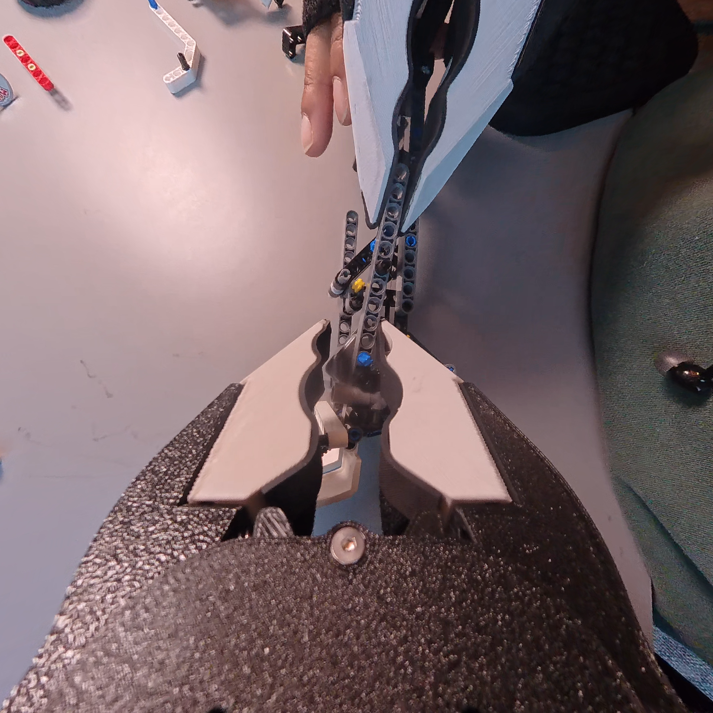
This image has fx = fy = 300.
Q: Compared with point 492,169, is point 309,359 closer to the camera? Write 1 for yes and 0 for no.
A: 1
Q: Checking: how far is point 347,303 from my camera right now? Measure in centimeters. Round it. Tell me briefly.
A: That's 15 cm.
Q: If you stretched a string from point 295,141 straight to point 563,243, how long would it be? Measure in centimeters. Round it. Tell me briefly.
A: ~21 cm
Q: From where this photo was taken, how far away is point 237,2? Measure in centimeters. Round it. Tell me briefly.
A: Looks like 25 cm.
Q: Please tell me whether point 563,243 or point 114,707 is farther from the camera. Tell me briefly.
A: Point 563,243 is more distant.
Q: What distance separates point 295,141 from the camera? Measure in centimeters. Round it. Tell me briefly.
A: Close to 22 cm.
